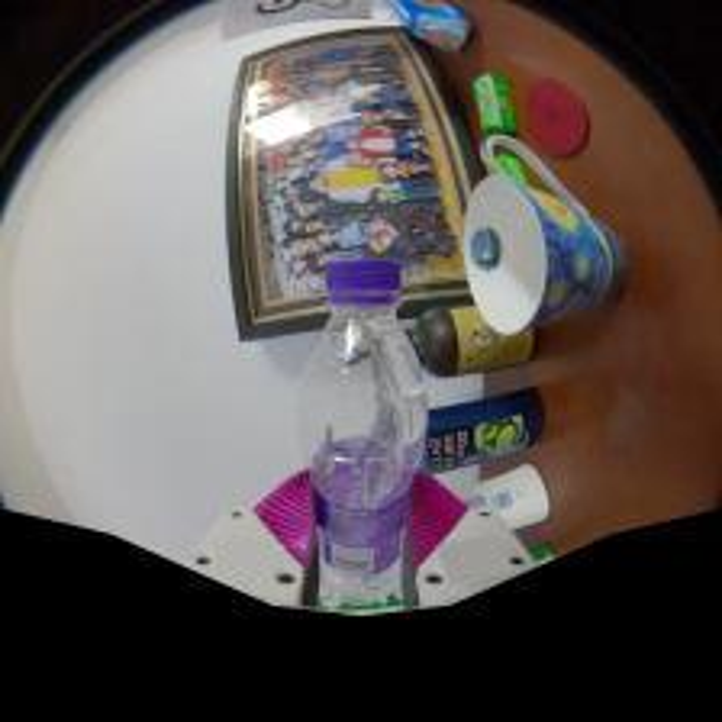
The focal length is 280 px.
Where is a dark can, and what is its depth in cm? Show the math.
Position in the image: (485, 336)
Edge pixels: (472, 307), (472, 372)
Apparent size = 372 - 307 = 65 px
Physical size ≈ 6.2 cm
Depth = focal length × physical size / apparent size = 280 × 6.2 / 65 = 26.7 cm
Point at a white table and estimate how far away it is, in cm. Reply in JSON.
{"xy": [130, 388], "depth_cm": 41.7}
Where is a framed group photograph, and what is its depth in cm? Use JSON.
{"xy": [349, 169], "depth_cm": 30.0}
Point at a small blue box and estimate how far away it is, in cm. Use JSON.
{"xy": [491, 423], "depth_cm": 25.5}
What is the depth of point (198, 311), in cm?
39.4
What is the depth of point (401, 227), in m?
0.311
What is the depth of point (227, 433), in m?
0.437
